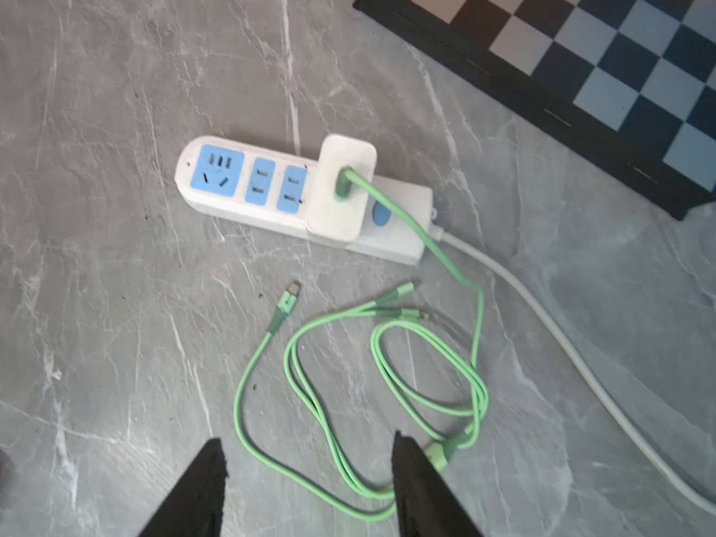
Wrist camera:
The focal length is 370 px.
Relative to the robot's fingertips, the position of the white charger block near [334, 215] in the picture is higher.
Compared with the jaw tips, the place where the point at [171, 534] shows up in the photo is lower.
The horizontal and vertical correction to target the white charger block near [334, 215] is 12 mm right and 12 mm up.
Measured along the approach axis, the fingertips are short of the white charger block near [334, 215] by 129 mm.
